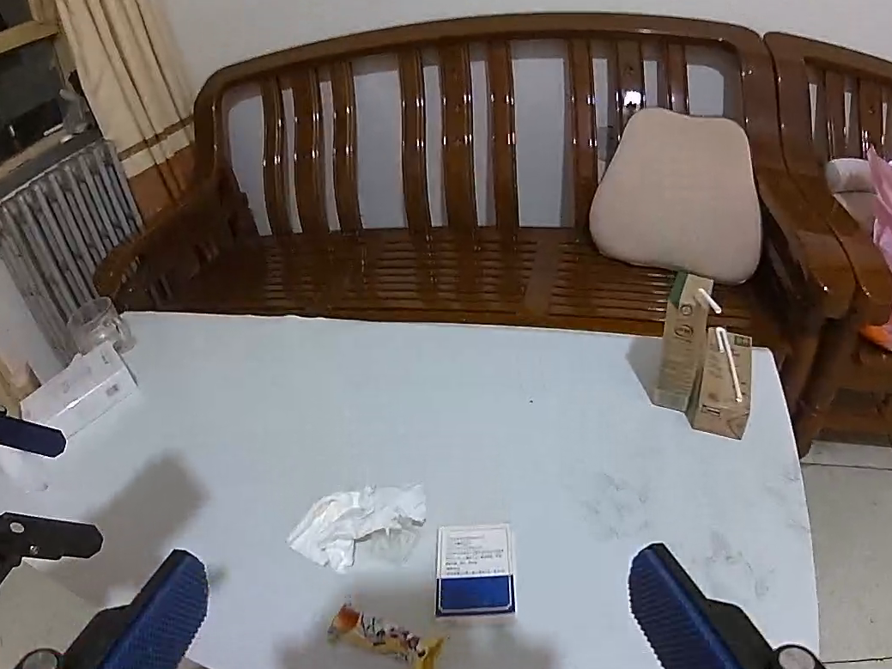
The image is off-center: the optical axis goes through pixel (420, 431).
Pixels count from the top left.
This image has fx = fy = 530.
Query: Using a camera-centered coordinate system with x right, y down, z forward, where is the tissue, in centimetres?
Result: (-4.1, 9.3, 41.7)
